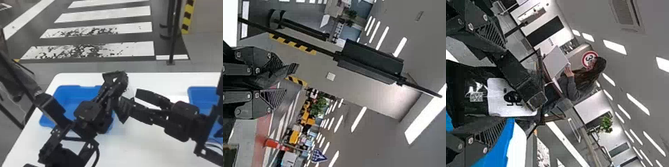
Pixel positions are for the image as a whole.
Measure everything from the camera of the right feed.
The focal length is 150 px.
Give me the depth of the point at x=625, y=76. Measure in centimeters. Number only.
481.1
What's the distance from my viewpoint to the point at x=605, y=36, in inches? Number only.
181.3
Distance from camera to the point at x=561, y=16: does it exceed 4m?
yep
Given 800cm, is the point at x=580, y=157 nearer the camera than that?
yep
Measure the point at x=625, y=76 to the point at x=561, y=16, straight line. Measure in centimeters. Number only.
464.9
